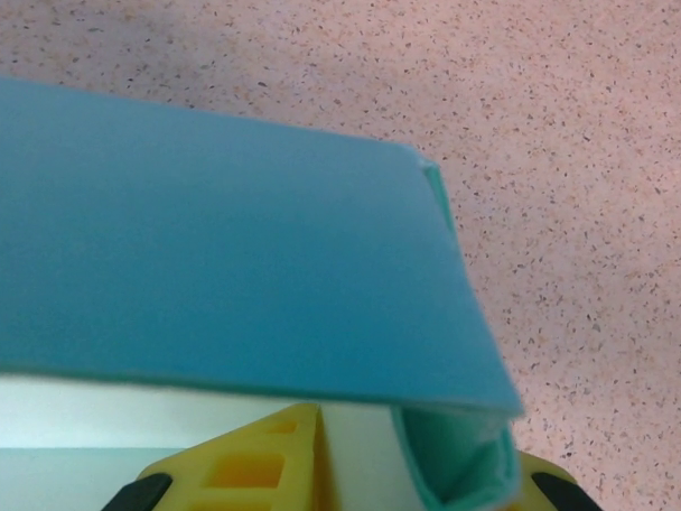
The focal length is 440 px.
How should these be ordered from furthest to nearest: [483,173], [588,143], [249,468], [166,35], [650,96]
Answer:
[650,96] > [588,143] > [483,173] > [166,35] > [249,468]

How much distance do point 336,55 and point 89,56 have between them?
122mm

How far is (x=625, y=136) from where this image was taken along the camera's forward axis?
0.28 m

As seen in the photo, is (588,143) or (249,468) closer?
(249,468)

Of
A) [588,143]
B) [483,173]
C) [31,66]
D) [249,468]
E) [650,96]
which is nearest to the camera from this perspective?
[249,468]

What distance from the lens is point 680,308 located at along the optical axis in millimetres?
256

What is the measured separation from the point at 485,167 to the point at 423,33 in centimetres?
8.9

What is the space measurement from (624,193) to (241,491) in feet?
0.95

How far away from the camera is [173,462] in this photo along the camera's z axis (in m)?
0.07

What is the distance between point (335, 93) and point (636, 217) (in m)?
0.20

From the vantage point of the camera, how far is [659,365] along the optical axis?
24.2cm

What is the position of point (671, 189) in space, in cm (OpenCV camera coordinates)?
(21.3, -4.2, 27.9)

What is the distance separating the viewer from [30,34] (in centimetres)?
20.3

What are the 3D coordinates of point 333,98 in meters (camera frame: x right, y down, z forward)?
(-0.004, -0.083, 0.234)

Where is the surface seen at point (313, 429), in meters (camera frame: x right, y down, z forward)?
(-0.005, 0.031, 0.078)

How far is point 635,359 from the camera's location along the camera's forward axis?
0.24m

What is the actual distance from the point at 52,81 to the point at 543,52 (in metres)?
0.28

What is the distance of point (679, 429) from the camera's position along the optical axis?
0.23 m

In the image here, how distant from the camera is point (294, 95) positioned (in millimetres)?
228

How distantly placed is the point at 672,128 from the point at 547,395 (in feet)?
0.69

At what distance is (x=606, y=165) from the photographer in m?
0.27

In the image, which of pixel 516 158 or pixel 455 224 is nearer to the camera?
pixel 455 224
